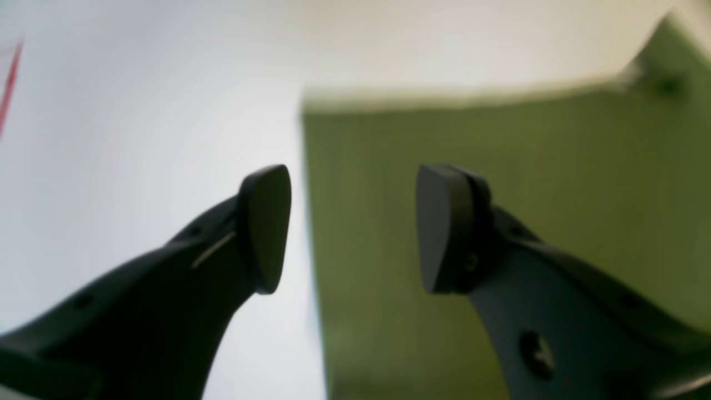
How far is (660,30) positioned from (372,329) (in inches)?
20.39

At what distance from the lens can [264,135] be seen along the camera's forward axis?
0.996 feet

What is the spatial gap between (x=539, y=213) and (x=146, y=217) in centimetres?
34.8

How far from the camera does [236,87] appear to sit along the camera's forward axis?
0.321 meters

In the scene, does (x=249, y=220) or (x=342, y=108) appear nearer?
(x=249, y=220)

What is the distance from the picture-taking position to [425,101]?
0.326 meters

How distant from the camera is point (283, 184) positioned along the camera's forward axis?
0.111m

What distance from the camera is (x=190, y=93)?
31.5cm

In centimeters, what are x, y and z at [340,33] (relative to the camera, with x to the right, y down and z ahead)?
(-2.5, -20.2, 35.7)

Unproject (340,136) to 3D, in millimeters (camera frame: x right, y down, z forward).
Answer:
(-21, -67, 307)

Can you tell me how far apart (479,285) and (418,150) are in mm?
231

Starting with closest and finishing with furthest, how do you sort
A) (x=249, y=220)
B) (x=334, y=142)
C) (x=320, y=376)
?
(x=249, y=220) → (x=320, y=376) → (x=334, y=142)

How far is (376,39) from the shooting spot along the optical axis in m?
0.355

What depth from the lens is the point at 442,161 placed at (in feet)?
0.989

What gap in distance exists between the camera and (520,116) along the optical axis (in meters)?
0.325

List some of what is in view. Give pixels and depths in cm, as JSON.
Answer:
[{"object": "T-shirt", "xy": [500, 195], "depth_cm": 28.5}]

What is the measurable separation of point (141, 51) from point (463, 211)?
1.317 ft
